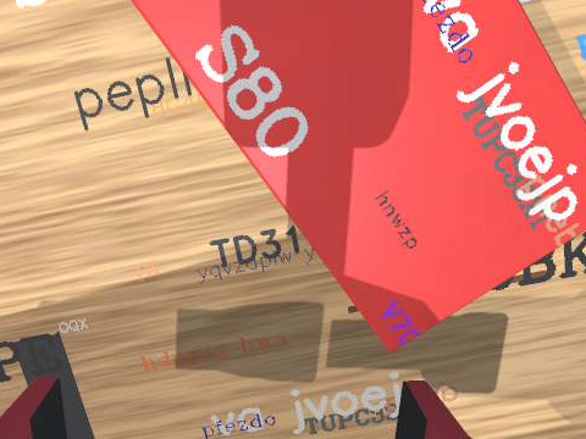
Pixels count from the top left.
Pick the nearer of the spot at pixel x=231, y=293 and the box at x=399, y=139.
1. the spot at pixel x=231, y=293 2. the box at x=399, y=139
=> 2. the box at x=399, y=139
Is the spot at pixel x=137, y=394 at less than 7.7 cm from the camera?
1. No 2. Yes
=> 1. No
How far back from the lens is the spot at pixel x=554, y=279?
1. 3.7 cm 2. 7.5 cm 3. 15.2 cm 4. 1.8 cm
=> 3. 15.2 cm
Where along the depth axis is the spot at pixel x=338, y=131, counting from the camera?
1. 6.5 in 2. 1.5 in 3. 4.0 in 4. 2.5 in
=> 3. 4.0 in
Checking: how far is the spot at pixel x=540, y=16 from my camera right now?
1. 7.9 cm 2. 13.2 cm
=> 2. 13.2 cm
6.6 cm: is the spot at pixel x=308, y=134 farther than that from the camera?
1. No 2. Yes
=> 2. Yes
